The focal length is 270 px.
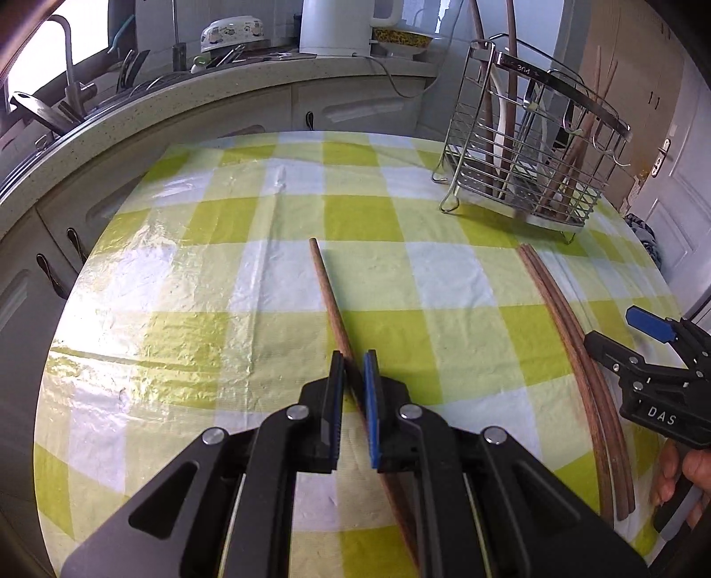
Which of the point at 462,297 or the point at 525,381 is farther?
the point at 462,297

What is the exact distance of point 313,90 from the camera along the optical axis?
398mm

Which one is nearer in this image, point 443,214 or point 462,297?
point 462,297

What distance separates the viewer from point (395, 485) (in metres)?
0.098

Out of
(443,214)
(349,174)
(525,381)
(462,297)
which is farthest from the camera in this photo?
(349,174)

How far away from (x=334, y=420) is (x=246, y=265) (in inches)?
4.95

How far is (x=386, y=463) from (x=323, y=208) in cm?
18.8

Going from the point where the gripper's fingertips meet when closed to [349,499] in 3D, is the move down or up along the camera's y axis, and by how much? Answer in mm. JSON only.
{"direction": "down", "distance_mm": 57}

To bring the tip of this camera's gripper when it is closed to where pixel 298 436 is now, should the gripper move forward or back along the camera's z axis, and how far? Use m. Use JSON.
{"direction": "back", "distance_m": 0.060}

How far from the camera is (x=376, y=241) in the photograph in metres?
0.192

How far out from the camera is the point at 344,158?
0.874 ft

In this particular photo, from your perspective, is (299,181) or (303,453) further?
(299,181)

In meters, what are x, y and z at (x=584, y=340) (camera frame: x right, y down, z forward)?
(0.173, 0.036, 0.150)

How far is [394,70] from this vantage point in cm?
46.0

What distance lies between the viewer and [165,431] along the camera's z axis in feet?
0.333

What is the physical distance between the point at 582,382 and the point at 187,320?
10.15 inches

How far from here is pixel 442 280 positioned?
17.6cm

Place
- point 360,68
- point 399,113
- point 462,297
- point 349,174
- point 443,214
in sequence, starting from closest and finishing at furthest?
point 462,297, point 443,214, point 349,174, point 360,68, point 399,113

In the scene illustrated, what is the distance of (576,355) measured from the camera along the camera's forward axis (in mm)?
143

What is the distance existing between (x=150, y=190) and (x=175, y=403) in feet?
0.784

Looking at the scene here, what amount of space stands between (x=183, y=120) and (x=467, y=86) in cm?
67.1

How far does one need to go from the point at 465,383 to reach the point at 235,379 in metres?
0.121

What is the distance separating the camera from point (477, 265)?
189 mm

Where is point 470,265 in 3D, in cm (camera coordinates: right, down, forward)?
(8.5, -2.0, 18.7)

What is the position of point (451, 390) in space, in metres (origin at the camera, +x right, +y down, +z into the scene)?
(0.051, 0.051, 0.131)

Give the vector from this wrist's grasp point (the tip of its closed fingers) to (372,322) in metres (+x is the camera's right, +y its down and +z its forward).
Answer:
(0.010, -0.018, 0.022)

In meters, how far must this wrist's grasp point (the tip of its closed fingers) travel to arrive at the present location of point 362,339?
0.019
